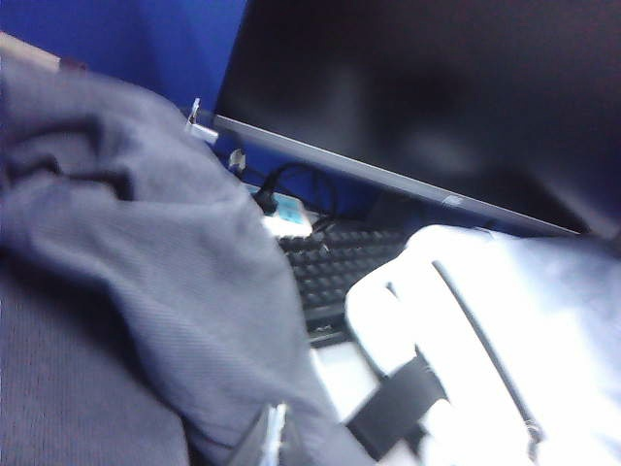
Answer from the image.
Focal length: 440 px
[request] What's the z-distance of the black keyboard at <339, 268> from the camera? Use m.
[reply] about 0.482 meters
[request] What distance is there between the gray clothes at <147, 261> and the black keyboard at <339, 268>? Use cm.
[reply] about 27.9 centimeters
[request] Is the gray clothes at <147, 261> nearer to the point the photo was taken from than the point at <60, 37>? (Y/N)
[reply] Y
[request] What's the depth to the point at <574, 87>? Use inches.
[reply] about 19.6 inches
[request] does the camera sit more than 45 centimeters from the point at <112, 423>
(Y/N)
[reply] N
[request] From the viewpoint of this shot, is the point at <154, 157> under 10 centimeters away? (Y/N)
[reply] N
